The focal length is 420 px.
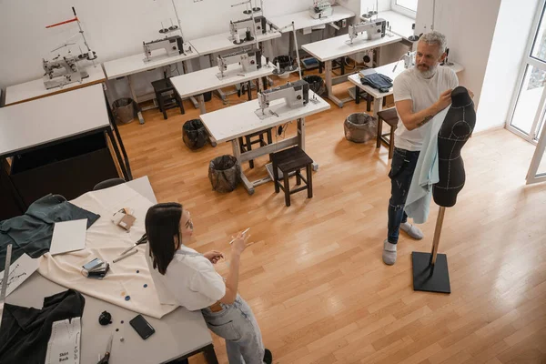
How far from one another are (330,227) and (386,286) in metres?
0.77

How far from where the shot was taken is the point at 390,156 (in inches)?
175

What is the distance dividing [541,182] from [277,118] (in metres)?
2.53

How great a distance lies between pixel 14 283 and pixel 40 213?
0.50m

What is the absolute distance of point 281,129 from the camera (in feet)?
14.6

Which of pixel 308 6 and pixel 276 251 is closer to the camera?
pixel 276 251

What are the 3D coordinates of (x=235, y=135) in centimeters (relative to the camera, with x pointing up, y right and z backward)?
(42, -34, -369)

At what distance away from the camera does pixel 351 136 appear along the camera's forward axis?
15.4 feet

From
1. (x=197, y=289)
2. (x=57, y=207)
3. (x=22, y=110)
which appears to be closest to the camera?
(x=197, y=289)

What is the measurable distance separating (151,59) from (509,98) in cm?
430

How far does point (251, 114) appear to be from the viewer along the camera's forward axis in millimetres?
3947

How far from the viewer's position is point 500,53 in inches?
161

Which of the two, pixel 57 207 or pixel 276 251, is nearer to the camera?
pixel 57 207

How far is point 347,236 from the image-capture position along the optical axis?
3555 millimetres

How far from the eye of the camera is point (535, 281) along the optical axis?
3.01 metres

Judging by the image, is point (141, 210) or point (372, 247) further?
point (372, 247)

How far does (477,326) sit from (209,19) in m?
5.04

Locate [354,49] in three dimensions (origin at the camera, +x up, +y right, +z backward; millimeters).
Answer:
(1640, 1009, -5141)

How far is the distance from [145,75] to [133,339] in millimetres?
4815

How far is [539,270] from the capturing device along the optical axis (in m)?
3.09

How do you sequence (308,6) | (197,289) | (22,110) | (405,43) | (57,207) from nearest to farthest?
(197,289), (57,207), (22,110), (405,43), (308,6)

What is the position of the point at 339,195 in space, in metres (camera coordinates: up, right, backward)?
(-0.13, 0.65, -4.02)

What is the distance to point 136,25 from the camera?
219 inches
